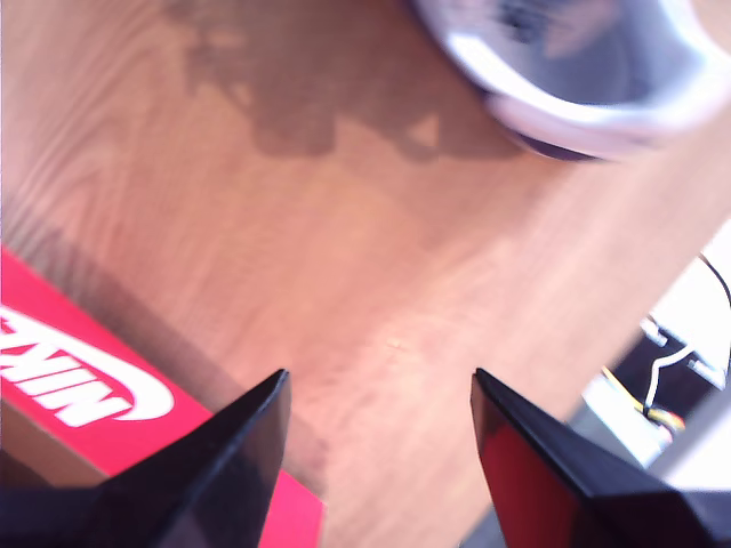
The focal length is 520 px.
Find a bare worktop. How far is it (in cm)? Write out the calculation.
Position in the image: (344, 252)
Edge pixels: (47, 273), (677, 273)
Size in the image = 677 - 47 = 630 px
True size ≈ 33.9 cm
Distance from the camera = focal length × true size / size in the image = 520 × 33.9 / 630 = 28.0 cm
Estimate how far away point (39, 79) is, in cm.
26.8
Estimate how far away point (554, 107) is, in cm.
18.4
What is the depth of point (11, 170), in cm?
28.0
